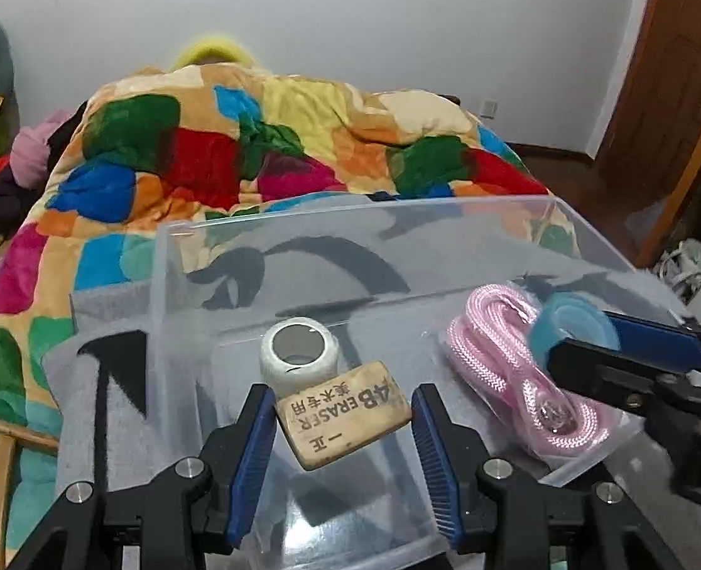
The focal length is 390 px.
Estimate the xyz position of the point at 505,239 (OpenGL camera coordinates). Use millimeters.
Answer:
(104, 31, -245)

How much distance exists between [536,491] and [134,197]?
54.7 cm

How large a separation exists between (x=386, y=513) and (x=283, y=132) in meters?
0.65

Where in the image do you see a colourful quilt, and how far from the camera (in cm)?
(251, 157), 59.7 cm

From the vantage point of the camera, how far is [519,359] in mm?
186

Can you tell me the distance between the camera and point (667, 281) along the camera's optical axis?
1112 mm

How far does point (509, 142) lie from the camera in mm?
1923

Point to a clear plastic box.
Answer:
(195, 293)

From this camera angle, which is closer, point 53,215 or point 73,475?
point 73,475

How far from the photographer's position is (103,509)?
0.193 ft

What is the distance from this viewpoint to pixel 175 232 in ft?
0.55

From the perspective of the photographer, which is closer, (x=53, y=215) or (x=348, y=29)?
(x=53, y=215)

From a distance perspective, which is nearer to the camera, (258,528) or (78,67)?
(258,528)

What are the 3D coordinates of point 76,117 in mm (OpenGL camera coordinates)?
(-545, 341, -577)

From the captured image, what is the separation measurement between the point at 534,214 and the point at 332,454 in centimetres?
21.3

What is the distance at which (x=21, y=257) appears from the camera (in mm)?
348

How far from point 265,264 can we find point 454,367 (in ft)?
0.39

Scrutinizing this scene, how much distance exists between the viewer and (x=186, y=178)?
1.742 ft

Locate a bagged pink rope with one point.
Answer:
(509, 369)

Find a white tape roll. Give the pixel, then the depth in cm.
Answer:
(298, 352), 18.7 cm

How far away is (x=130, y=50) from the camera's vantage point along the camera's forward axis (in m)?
1.11
